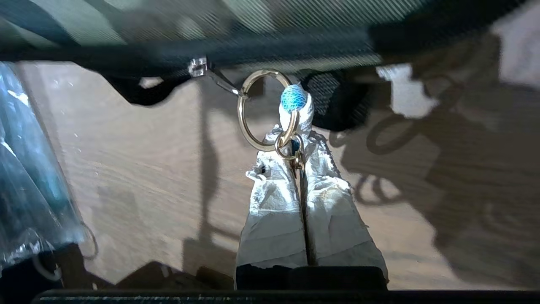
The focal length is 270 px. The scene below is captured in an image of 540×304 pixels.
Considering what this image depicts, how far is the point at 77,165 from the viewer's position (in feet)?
1.506

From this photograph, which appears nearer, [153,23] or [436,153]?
[153,23]

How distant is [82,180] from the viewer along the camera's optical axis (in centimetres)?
46.7

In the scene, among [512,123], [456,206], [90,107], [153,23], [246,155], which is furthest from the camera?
[90,107]

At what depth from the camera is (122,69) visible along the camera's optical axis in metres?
0.150

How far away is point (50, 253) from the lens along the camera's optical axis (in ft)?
2.080

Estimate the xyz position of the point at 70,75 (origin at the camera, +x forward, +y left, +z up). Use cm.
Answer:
(39.0, 29.1, 11.2)

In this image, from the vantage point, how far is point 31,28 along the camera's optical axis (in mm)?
134

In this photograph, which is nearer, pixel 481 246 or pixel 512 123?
pixel 512 123

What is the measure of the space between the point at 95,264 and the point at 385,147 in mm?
596

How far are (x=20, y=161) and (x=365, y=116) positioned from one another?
55.1 centimetres

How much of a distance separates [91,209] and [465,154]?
1.841ft

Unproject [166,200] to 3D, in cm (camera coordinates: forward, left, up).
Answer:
(39.5, 15.2, -6.9)

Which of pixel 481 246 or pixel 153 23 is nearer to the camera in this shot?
pixel 153 23

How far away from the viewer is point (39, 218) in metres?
0.487

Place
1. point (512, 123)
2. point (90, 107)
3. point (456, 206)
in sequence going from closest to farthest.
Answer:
1. point (512, 123)
2. point (456, 206)
3. point (90, 107)

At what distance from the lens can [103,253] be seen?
1.712 feet

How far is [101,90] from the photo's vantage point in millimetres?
376

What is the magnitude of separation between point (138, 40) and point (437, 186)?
0.255m

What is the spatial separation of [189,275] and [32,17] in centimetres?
40.0

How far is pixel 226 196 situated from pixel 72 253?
18.12 inches

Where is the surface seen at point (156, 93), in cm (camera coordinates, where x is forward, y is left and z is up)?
(21.0, 8.9, 4.6)

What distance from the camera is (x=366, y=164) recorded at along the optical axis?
0.859 ft
